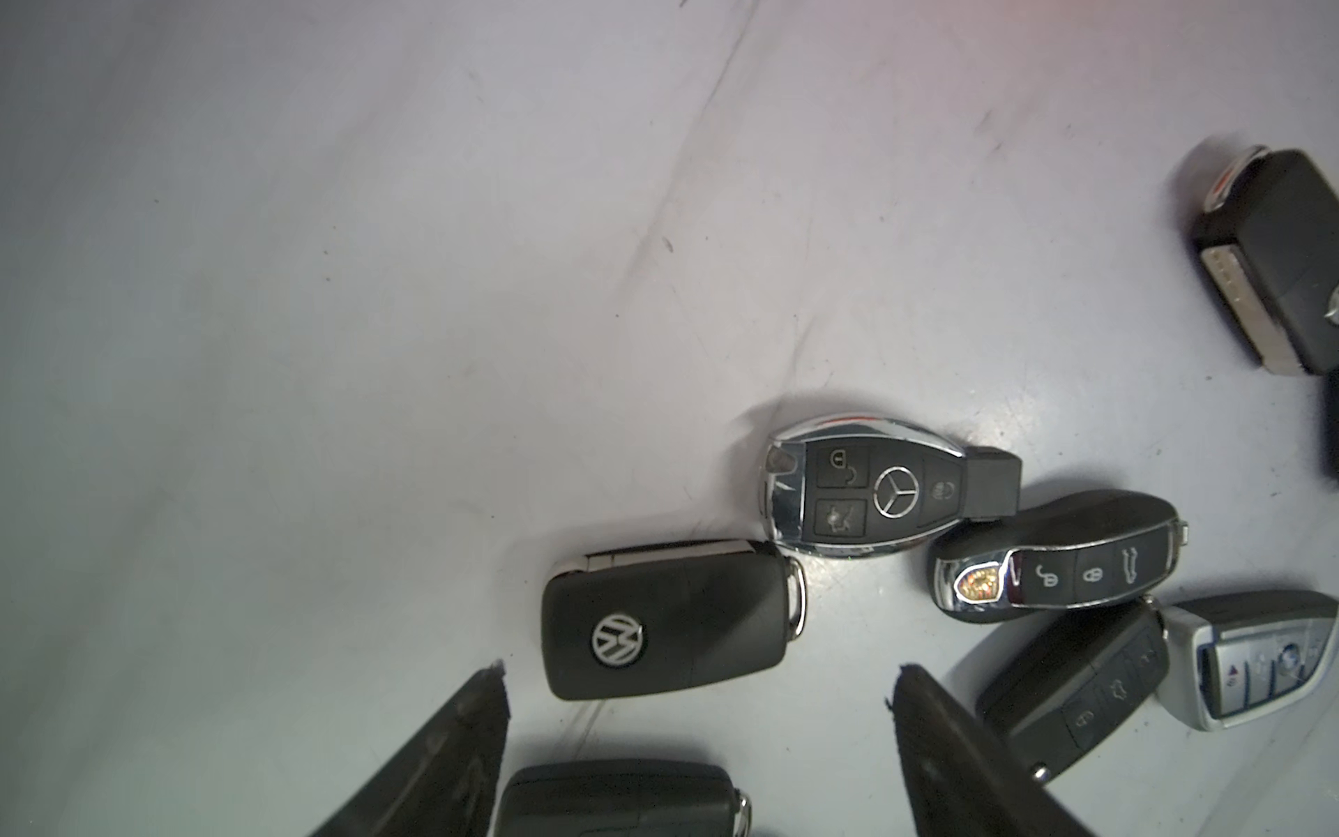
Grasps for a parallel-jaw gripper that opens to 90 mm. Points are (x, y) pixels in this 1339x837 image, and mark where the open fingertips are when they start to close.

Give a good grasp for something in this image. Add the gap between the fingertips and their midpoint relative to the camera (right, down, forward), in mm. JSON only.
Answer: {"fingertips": [[877, 580], [882, 369]], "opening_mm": 58, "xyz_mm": [55, 16, 134]}

